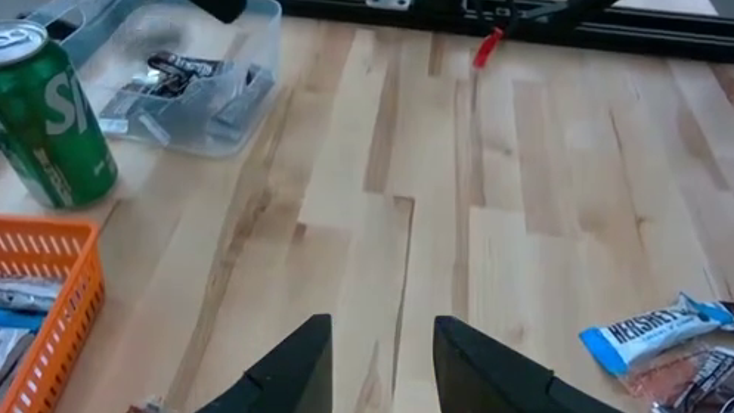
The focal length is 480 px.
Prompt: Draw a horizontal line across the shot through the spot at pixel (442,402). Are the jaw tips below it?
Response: No.

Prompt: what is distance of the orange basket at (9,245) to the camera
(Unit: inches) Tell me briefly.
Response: Approximately 11.8 inches.

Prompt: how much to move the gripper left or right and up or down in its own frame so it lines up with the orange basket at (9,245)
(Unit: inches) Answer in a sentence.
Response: Move the gripper 8.6 inches left and 1.7 inches down.

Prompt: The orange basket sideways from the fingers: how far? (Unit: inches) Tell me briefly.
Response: Should be 8.6 inches left.

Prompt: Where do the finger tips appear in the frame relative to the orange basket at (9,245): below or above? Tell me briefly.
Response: In the frame, the finger tips are below the orange basket at (9,245).

